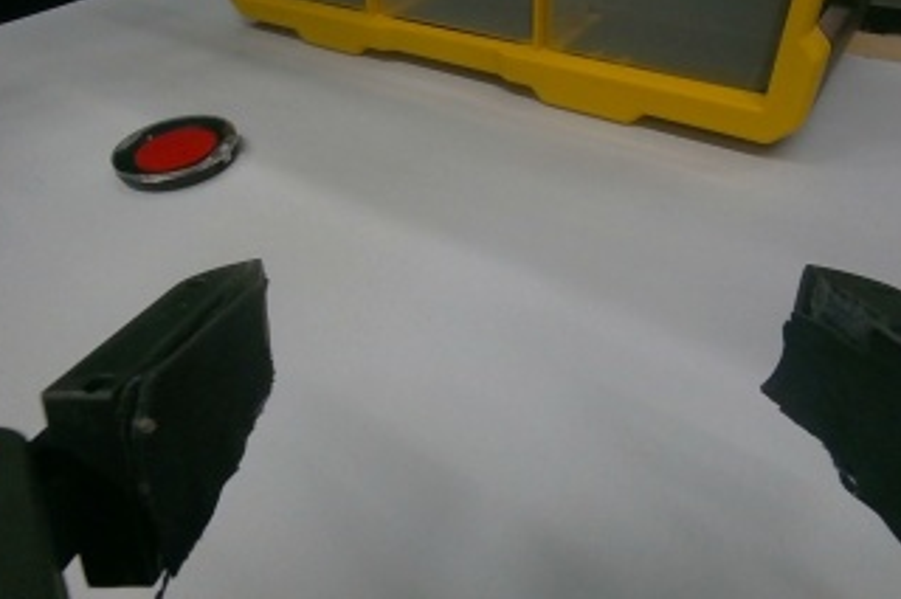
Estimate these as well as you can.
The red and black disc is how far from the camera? 30.4 centimeters.
